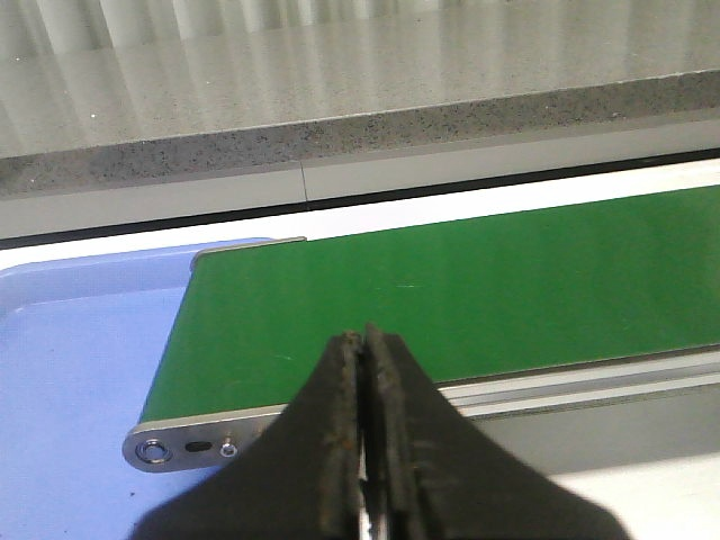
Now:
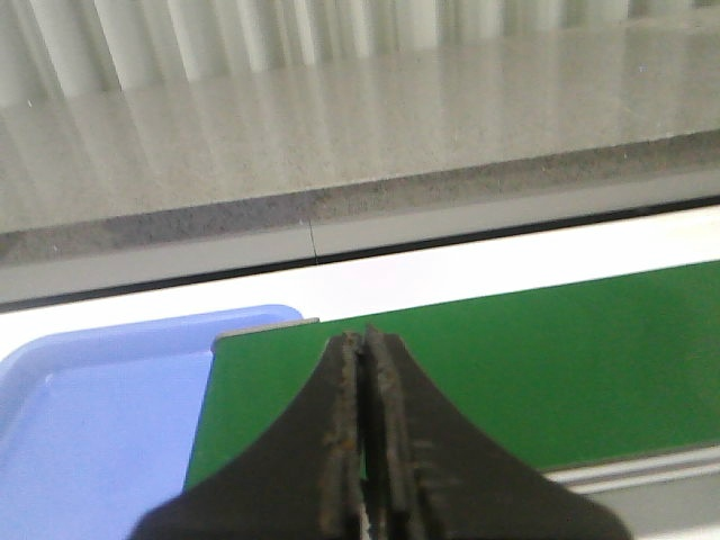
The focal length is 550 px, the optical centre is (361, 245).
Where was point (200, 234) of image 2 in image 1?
[185, 170]
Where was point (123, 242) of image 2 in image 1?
[103, 176]
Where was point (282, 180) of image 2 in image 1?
[273, 116]
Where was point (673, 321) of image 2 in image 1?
[686, 236]
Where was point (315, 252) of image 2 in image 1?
[306, 196]
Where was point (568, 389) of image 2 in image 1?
[573, 297]
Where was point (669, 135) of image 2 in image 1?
[679, 74]
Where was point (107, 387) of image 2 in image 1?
[80, 317]
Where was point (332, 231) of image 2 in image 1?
[324, 171]
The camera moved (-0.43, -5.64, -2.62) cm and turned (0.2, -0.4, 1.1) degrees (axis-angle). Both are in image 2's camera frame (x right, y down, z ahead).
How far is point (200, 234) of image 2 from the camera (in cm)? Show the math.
In image 1: (185, 170)
Lens distortion: small
Corrected for the turn = (185, 170) rotated by (-0.2, 0.4, -1.1) degrees = (188, 175)
Disparity in y = 175 - 234 = -59 px
Pixels from centre = 175 - 245 = -70 px
Depth = (focal length * move down - pixels from centre * move ahead) / disparity = (550 * (-5.64) - (-70) * (-2.62)) / (-59) = (-3102 - 183.4) / (-59) = -3285.4 / (-59) = 55.7 cm
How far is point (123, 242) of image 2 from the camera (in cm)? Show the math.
In image 1: (103, 176)
Lens distortion: small
Corrected for the turn = (103, 176) rotated by (-0.2, 0.4, -1.1) degrees = (107, 183)
Disparity in y = 183 - 242 = -59 px
Pixels from centre = 183 - 245 = -62 px
Depth = (focal length * move down - pixels from centre * move ahead) / disparity = (550 * (-5.64) - (-62) * (-2.62)) / (-59) = (-3102 - 162.44) / (-59) = -3264.44 / (-59) = 55.3 cm
